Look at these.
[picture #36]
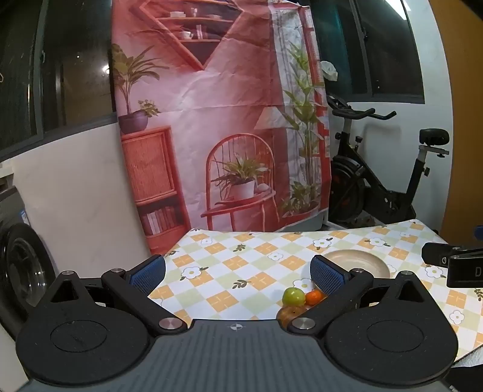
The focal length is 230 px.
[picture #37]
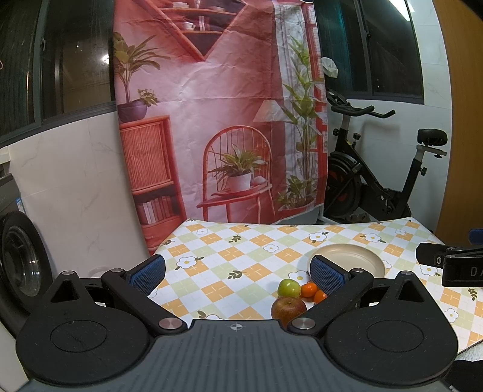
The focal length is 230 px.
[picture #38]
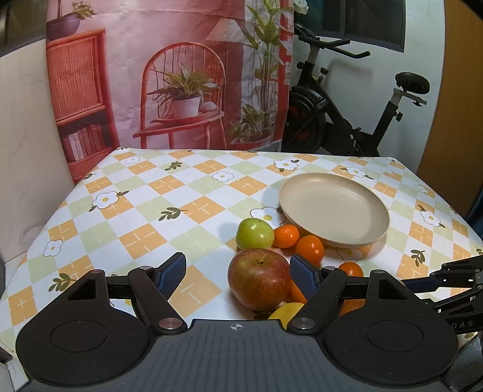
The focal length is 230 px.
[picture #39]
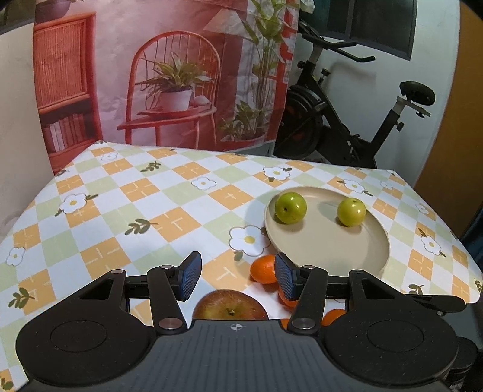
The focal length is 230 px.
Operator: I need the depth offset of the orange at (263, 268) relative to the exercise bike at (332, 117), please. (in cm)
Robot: approx. -93.0 cm
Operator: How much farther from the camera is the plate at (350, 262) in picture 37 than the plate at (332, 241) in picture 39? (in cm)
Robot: 20.3 cm
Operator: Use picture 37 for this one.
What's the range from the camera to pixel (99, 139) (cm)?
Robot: approx. 97.8 cm
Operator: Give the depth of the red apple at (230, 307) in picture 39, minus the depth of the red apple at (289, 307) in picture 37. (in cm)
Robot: -18.8 cm
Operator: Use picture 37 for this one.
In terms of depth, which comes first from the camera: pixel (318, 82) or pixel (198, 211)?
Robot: pixel (198, 211)
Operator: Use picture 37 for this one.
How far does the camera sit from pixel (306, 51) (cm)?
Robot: approx. 113.7 cm
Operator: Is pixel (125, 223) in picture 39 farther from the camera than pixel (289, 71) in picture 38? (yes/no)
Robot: no
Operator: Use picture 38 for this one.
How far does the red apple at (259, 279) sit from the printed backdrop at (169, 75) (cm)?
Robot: approx. 84.4 cm
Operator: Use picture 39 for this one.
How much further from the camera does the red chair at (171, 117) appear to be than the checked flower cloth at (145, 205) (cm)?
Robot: approx. 50.7 cm
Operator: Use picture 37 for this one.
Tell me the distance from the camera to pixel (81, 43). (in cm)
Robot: approx. 83.9 cm
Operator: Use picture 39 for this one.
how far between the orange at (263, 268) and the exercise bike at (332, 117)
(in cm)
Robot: approx. 121.2 cm
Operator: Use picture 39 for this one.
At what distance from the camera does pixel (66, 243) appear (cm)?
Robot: approx. 24.4 cm
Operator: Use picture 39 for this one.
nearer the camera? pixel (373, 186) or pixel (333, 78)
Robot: pixel (373, 186)
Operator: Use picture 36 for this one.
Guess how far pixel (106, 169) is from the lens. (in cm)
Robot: approx. 103.7 cm
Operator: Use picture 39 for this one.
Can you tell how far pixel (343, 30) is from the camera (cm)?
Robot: approx. 114.2 cm
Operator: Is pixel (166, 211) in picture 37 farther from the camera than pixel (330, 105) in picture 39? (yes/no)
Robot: no
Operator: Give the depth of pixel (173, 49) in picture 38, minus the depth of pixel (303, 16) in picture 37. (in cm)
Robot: -34.7 cm
